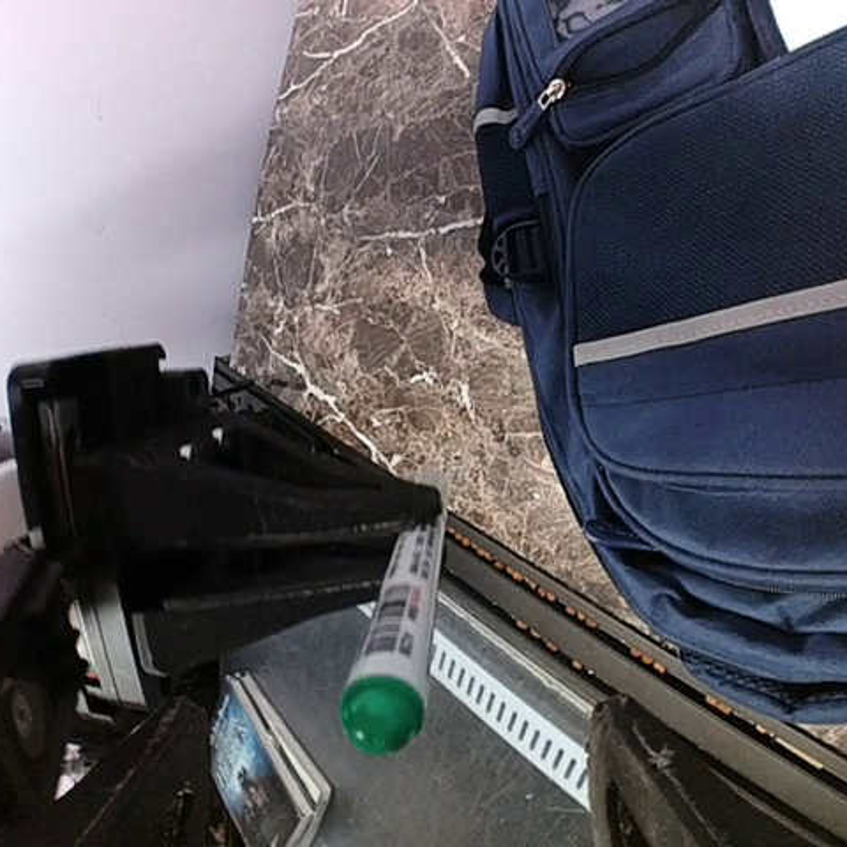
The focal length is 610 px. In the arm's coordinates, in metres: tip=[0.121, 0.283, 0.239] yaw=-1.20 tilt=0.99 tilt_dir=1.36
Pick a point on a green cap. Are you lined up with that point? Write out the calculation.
Green cap: pixel (383, 706)
Spot straight below the gripper: (398, 731)
Offset right in the image ≈ 0.017 m (measured parallel to the ground, though from here the point appears left of the landing spot)
Offset up in the image ≈ 0.015 m
Image right, in the arm's axes = (cos(yaw), sin(yaw)) = (cos(-1.20), sin(-1.20)) = (0.362, -0.932)
Image up, in the arm's axes = (-sin(yaw), cos(yaw)) = (0.932, 0.362)
Move = offset right · image right + offset up · image up = 0.017 · (0.362, -0.932) + 0.015 · (0.932, 0.362) = (0.020, -0.010) m
New position = tip + move = (0.121, 0.283) + (0.020, -0.010) = (0.141, 0.273) m
Distance to move = √(0.020² + (-0.010)²) = 0.022 m
Lined up (within 0.02 m)? 0.022 ≥ 0.02, so no
